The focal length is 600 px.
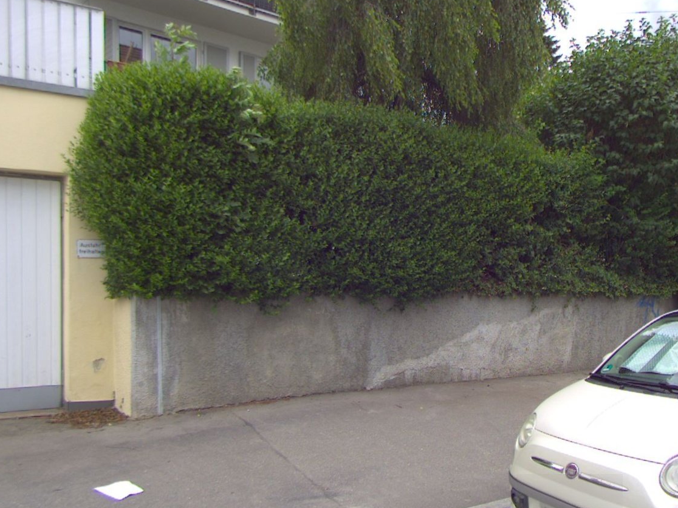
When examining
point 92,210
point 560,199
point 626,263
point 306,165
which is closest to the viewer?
point 92,210

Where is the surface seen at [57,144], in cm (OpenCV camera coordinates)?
(-297, -110, 676)

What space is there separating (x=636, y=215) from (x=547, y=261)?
2.03m

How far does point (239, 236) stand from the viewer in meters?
6.49

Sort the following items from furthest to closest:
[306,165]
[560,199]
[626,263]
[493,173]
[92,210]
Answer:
[626,263] > [560,199] > [493,173] > [306,165] > [92,210]

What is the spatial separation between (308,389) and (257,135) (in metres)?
2.84

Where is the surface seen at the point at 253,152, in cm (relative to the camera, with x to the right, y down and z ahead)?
(-91, -105, 671)

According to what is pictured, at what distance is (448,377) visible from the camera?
25.8ft

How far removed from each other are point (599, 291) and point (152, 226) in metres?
6.57

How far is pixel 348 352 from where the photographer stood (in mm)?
7256

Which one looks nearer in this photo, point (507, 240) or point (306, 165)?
point (306, 165)

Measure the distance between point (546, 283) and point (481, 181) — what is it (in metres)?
1.79

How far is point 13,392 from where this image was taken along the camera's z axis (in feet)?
21.9

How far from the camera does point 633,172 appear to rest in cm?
924

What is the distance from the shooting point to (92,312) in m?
6.85

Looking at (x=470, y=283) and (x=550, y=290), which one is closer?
(x=470, y=283)

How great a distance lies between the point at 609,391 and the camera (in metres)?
3.40

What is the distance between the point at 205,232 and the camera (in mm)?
6465

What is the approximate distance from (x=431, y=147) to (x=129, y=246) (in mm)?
3706

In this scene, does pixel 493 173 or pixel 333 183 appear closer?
pixel 333 183

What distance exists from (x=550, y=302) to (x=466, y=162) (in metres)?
2.54

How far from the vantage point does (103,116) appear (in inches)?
242

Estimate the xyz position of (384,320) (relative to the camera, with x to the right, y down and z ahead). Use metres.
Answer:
(0.57, 0.80, 7.44)
